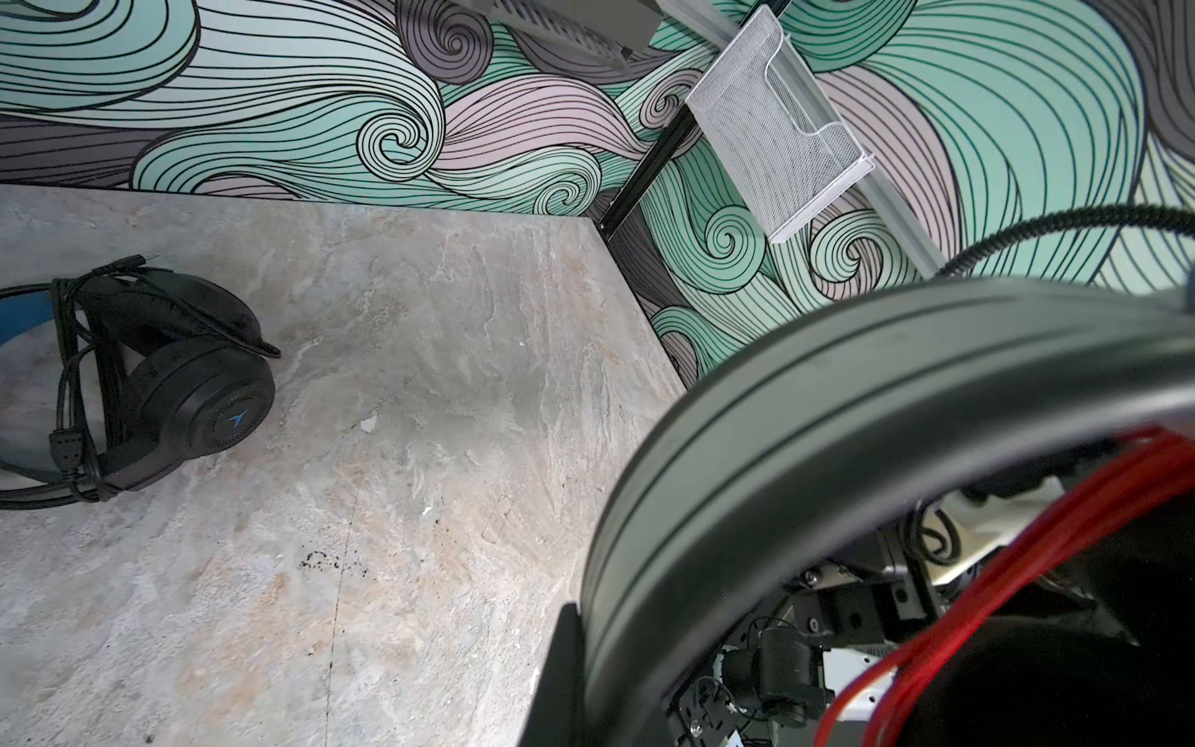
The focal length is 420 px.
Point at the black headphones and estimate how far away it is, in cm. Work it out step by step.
Location: (193, 400)
Opposite edges: (118, 259), (147, 485)
Span in pixels = sqrt((147 - 118)^2 + (485 - 259)^2) = 228 px
Actual span: about 17.9 cm
Depth = focal length * actual span / span in pixels = 420 * 17.9 / 228 = 33.0 cm
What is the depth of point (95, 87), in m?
0.393
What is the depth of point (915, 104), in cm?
57.1
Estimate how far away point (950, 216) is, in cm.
56.7
